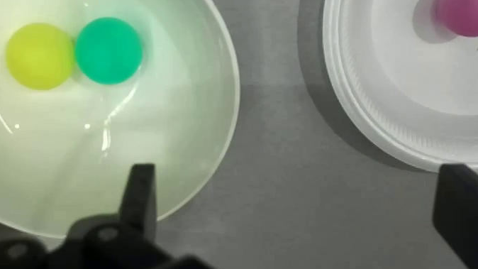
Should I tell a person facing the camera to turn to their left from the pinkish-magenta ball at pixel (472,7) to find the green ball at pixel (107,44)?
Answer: No
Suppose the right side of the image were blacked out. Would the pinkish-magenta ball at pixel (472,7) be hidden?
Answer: Yes
